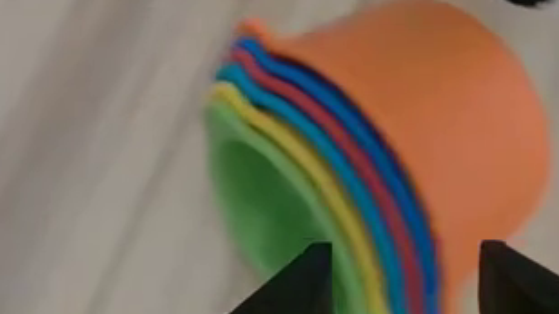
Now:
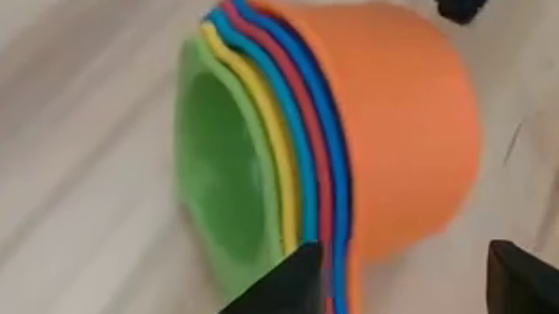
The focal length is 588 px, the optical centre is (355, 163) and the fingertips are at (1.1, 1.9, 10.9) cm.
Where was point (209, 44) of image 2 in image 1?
[233, 107]
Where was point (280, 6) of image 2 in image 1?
[299, 46]
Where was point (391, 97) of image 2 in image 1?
[449, 122]
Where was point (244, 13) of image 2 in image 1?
[264, 65]
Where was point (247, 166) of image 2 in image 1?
[308, 224]
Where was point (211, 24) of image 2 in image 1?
[229, 83]
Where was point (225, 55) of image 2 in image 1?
[255, 117]
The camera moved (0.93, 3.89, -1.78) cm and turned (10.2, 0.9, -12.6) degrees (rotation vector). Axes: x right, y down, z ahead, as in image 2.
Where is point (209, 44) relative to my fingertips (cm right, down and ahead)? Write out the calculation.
Same point in image 1: (233, 107)
Lens distortion: small
Corrected for the turn = (233, 107) rotated by (-10.2, -0.9, 12.6) degrees = (228, 185)
Parallax in y = 185 − 44 = 141 px
Pixels from centre = 185 − 163 = 22 px
Depth = (focal length × move down − pixels from centre × move ahead) / parallax = (588 × 3.89 − 22 × (-1.78)) / 141 = (2287.32 − (-39.16)) / 141 = 2326.48 / 141 = 16.5 cm
Right of the camera = (x − centre x) × depth / focal length = (209 − 355) × 16.5 / 588 = -4.1 cm
Down from the camera = (y − centre y) × depth / focal length = (44 − 163) × 16.5 / 588 = -3.3 cm
From the fingertips = (right, down, depth) − fingertips = (-4.1, -3.3, 16.5) − (1.1, 1.9, 10.9) = (-5.2, -5.2, 5.6) cm
If I closed now, would that point be between the fingertips? no
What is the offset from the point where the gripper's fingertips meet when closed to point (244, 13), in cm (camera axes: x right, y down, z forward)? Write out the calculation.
Same point in image 1: (264, 65)
Lens distortion: small
Corrected for the turn = (264, 65) rotated by (-10.2, -0.9, 12.6) degrees = (268, 151)
Parallax in y = 151 − 13 = 138 px
Pixels from centre = 151 − 163 = -12 px
Depth = (focal length × move down − pixels from centre × move ahead) / parallax = (588 × 3.89 − (-12) × (-1.78)) / 138 = (2287.32 − 21.36) / 138 = 2265.96 / 138 = 16.4 cm
Right of the camera = (x − centre x) × depth / focal length = (244 − 355) × 16.4 / 588 = -3.1 cm
Down from the camera = (y − centre y) × depth / focal length = (13 − 163) × 16.4 / 588 = -4.2 cm
From the fingertips = (right, down, depth) − fingertips = (-3.1, -4.2, 16.4) − (1.1, 1.9, 10.9) = (-4.2, -6.1, 5.5) cm
If I closed now, would that point be between the fingertips? no
